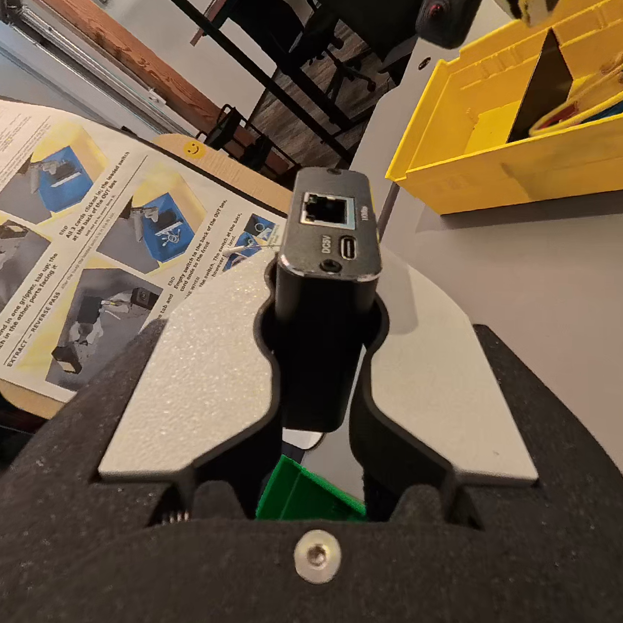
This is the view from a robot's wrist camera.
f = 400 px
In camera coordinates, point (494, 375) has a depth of 8.1cm.
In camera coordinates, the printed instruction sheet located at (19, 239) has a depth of 41.3cm.
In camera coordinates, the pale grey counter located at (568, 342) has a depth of 34.3cm.
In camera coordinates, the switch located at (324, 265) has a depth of 8.4cm.
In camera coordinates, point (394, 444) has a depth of 7.0cm.
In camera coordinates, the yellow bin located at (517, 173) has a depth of 39.1cm.
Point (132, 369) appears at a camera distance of 8.2cm.
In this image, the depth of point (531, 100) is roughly 41.0cm.
